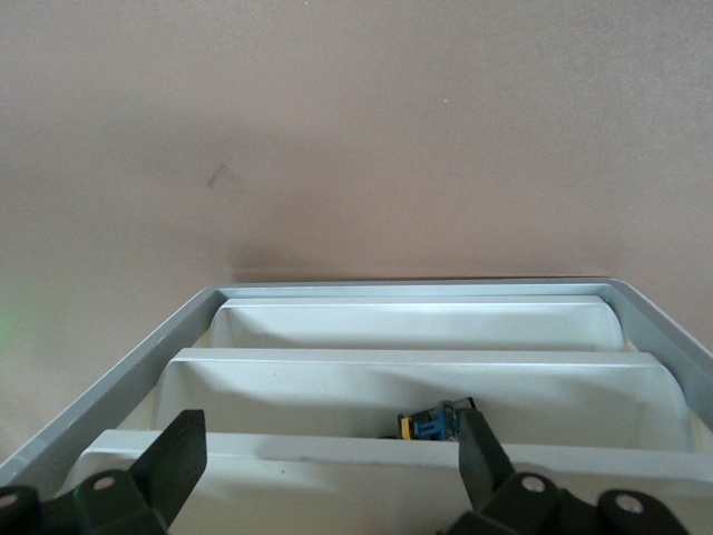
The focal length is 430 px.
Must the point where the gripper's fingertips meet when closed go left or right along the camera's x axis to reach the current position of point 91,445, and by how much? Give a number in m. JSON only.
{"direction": "left", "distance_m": 0.098}

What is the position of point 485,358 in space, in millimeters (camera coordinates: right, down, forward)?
(63, 43, 217)

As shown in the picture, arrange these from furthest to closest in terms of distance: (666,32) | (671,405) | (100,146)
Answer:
1. (100,146)
2. (666,32)
3. (671,405)

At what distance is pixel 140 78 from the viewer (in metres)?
0.275

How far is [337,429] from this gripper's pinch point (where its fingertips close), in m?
0.085

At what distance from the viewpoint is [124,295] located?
1.124 feet

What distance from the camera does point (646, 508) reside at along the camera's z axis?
0.093 metres

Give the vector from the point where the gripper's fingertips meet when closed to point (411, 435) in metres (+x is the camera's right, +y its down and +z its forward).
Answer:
(0.037, 0.021, 0.055)

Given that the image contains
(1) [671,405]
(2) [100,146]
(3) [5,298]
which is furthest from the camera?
(3) [5,298]

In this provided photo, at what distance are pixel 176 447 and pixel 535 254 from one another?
0.778ft

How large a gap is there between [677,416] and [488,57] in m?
0.204

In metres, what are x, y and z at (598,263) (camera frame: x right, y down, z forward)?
(0.154, -0.006, 0.277)

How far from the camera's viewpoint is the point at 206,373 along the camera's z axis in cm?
23.8

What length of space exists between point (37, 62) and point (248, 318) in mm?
217

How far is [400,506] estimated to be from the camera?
6.55 inches

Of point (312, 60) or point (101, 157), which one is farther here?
point (101, 157)

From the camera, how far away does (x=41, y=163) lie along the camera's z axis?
1.014ft

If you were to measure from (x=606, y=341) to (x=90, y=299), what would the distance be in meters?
0.380

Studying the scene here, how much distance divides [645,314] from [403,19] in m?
0.211

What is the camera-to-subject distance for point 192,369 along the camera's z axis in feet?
0.775

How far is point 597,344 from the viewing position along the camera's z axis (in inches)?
10.52

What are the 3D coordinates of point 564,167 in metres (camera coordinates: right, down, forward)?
(0.123, -0.063, 0.258)

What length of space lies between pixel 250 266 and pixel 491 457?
23.6 centimetres

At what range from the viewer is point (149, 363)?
0.738 ft

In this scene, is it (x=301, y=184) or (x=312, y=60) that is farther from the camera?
(x=301, y=184)

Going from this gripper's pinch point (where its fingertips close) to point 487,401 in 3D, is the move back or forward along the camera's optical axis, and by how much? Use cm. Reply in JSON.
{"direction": "forward", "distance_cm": 6.0}

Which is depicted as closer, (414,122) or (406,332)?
(414,122)
